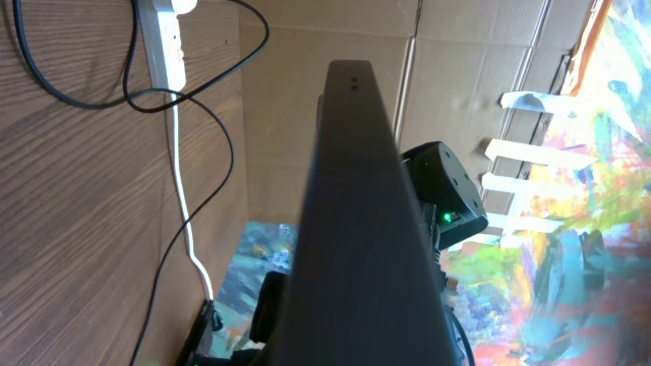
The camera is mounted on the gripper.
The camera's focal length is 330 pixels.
How far from the camera would you say the socket @ <163, 41> is? Answer in a sentence.

It's about 42.3 cm away.

Camera-to-pixel <606, 295> range? Tell me briefly.

Depth: 125.7 cm.

I'd like the distance from the camera to pixel <259, 186>. Tell me briefly.

Looks like 104.9 cm.

i need the depth for pixel <596, 326>
Tell me briefly.

Estimated at 133.3 cm.

Who is nearer to the camera, pixel <257, 284> or pixel <84, 128>? Answer in a sentence.

Pixel <84, 128> is closer to the camera.

Is distance camera to pixel <83, 155> smaller than 77 cm?

yes

What's the depth of pixel <523, 249> in this frame? Tell me briefly.

116.8 cm, roughly.

